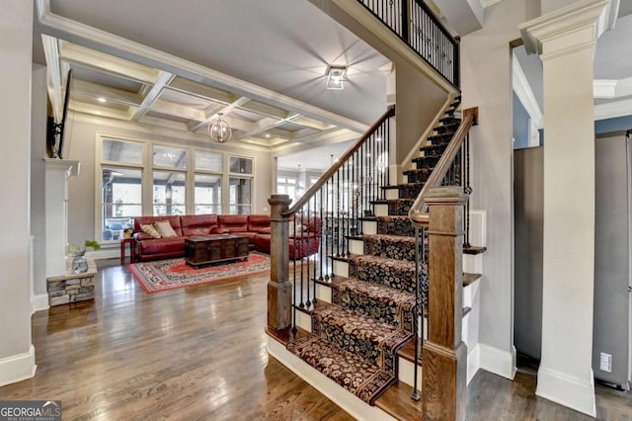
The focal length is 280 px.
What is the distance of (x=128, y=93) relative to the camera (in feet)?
18.3

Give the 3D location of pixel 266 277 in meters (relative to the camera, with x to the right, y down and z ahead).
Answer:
(-0.86, 1.15, 4.79)

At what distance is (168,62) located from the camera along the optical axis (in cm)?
347

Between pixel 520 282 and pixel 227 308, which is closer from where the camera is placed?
pixel 520 282

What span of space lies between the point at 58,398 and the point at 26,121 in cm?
193

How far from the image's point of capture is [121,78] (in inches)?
180

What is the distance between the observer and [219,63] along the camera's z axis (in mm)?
3691

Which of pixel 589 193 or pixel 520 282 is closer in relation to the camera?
pixel 589 193

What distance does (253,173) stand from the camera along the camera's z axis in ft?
30.3

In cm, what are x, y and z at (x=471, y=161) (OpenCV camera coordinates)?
(130, -41, 232)

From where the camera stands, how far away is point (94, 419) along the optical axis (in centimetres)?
163

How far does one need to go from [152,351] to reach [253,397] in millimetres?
1142

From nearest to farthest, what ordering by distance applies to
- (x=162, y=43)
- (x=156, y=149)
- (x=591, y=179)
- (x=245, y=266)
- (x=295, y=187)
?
(x=591, y=179)
(x=162, y=43)
(x=245, y=266)
(x=156, y=149)
(x=295, y=187)

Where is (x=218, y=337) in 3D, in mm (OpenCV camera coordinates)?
(-931, 1215, 2656)

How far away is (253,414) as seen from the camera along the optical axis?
1685 millimetres

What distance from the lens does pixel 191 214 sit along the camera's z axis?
25.1 ft

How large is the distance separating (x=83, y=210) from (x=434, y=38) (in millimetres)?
7895

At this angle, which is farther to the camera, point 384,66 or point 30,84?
point 384,66

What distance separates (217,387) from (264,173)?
26.4 ft

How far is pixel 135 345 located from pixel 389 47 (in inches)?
167

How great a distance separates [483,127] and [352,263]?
159cm

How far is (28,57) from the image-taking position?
201cm

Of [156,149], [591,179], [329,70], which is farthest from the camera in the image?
[156,149]
